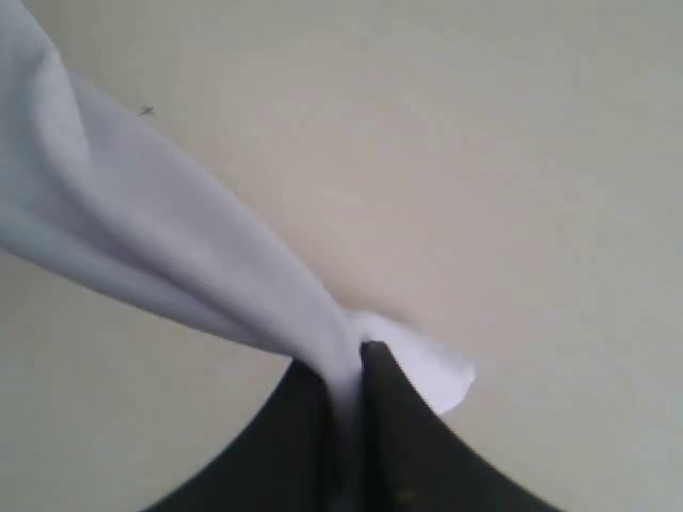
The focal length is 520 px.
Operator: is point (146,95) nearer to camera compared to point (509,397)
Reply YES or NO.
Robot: NO.
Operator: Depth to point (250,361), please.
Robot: 32.1 cm.
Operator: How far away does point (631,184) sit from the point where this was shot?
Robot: 30.8 cm.
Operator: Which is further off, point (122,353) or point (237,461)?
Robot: Point (122,353).
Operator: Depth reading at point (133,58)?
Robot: 37.5 cm.
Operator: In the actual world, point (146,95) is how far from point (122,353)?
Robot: 17.5 cm.
